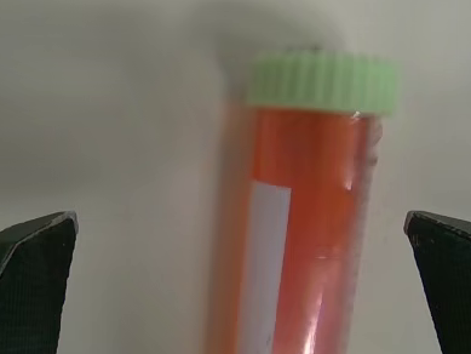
how long the ribbed pale-green cap at (x=323, y=83) is (cm)? No need to be exact. Number only. -> 4
Estimate the camera's range to the ribbed pale-green cap at (x=323, y=83). Answer in cm. No need to be exact. Number only. -> 11
